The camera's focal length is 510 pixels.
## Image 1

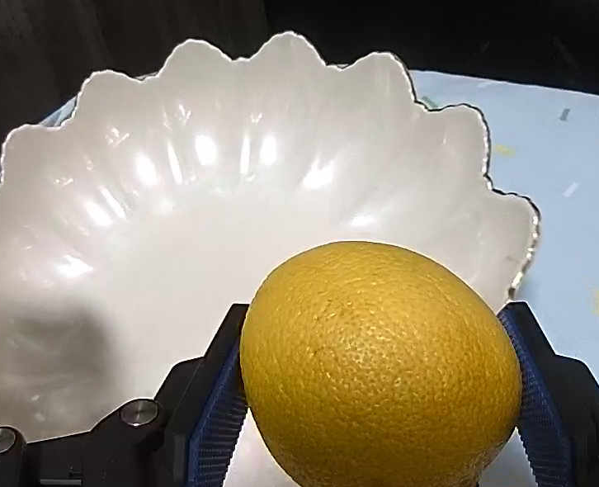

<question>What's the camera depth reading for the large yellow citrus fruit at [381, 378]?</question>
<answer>I'd say 7.5 cm.</answer>
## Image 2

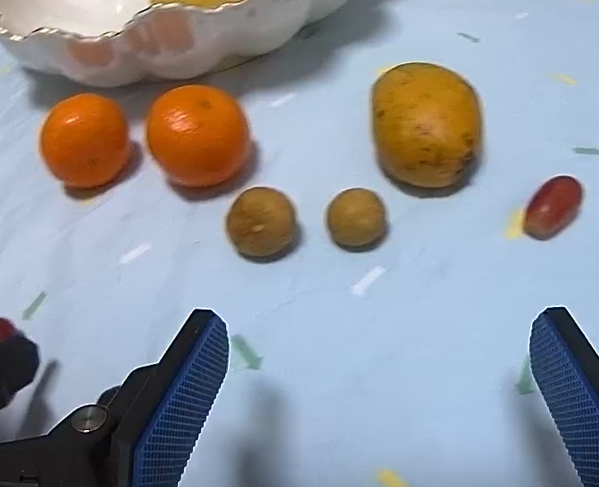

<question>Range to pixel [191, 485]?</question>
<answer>14.4 cm or so.</answer>
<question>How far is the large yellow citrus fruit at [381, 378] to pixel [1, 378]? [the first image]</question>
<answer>Around 21.3 cm.</answer>
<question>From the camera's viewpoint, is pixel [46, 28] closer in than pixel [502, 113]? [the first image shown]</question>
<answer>no</answer>
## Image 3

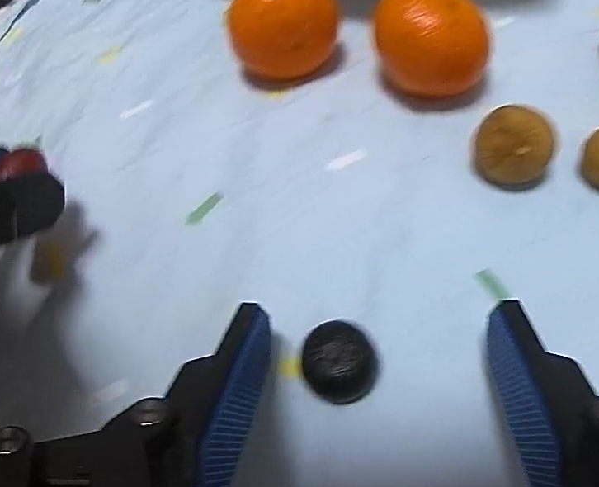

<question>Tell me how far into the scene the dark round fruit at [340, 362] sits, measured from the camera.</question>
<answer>Approximately 12.6 cm.</answer>
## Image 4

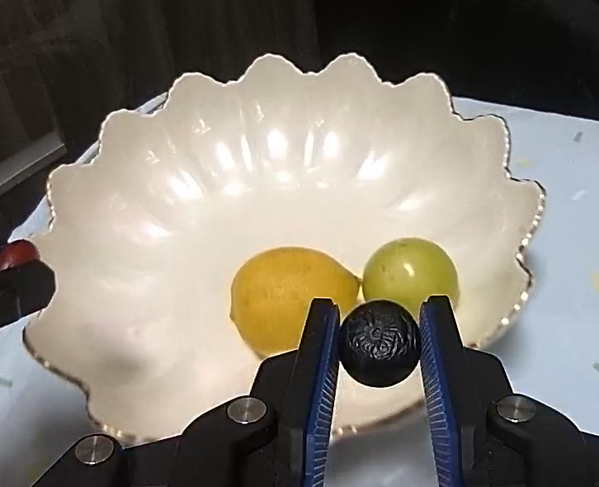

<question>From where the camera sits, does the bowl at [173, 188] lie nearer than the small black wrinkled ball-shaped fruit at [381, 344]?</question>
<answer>no</answer>
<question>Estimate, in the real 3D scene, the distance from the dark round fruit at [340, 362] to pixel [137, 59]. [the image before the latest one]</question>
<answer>About 17.5 cm apart.</answer>
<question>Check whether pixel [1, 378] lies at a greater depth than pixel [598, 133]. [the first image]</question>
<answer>no</answer>
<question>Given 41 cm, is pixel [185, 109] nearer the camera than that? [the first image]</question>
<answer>yes</answer>
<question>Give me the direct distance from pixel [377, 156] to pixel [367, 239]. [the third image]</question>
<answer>About 3.4 cm, straight-line.</answer>
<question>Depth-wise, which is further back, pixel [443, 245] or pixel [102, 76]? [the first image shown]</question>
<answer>It's pixel [102, 76].</answer>
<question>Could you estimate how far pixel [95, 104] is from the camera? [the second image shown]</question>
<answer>The camera is 21.4 cm from pixel [95, 104].</answer>
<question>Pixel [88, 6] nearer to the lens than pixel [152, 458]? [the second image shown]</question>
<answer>no</answer>
